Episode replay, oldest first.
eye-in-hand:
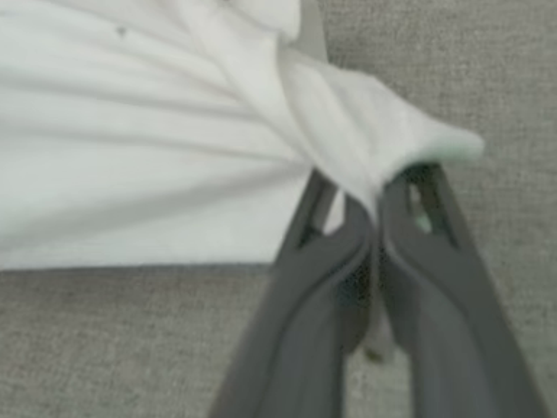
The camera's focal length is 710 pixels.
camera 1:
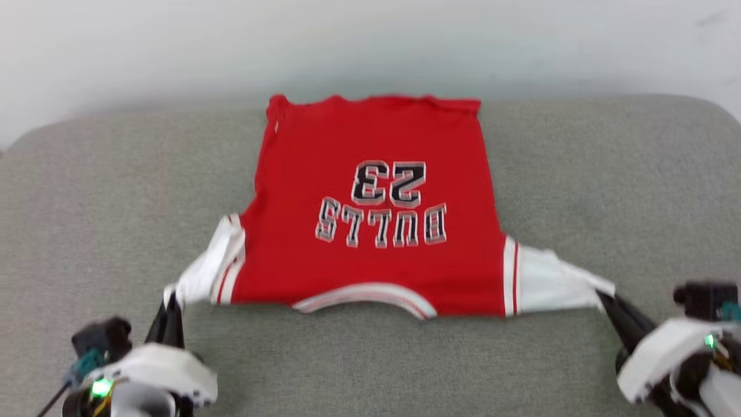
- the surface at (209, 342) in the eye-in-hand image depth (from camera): 16.4 cm
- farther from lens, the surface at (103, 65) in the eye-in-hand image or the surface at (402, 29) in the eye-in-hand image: the surface at (402, 29) in the eye-in-hand image
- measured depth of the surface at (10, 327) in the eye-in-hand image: 18.6 cm
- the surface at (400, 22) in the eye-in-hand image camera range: 18.1 cm
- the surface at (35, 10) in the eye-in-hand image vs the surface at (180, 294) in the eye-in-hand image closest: the surface at (35, 10) in the eye-in-hand image
